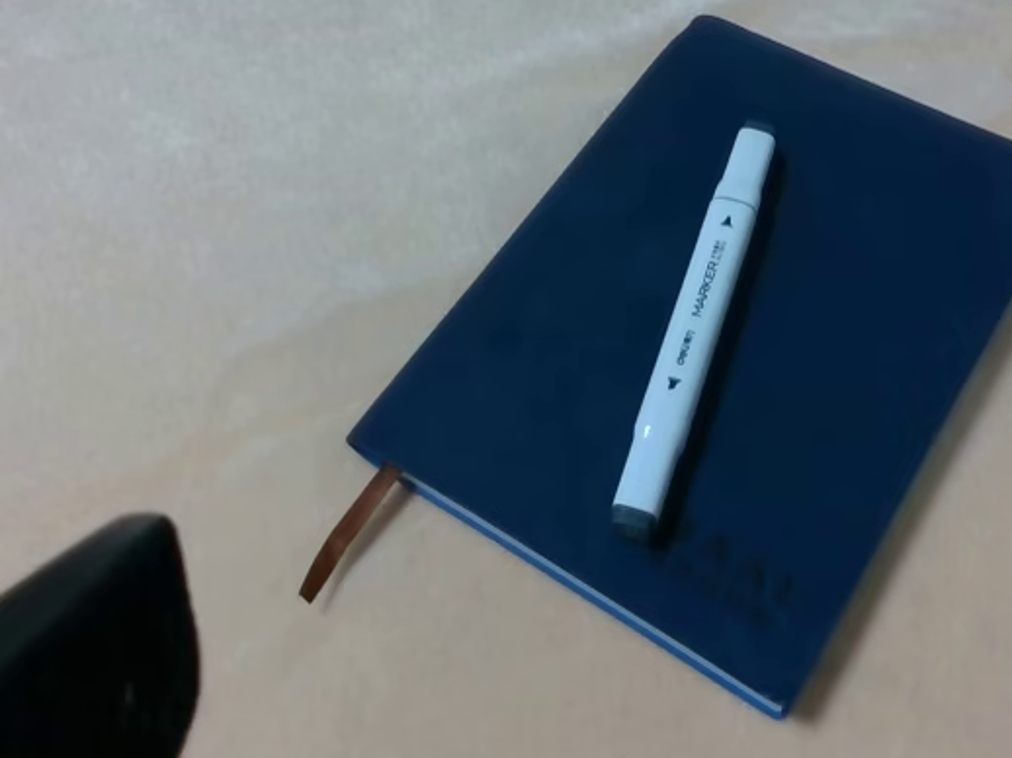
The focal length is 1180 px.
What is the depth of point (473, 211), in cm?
41.1
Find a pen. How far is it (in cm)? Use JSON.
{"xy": [696, 325], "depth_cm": 36.1}
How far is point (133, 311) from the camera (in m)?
0.39
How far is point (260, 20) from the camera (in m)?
0.46
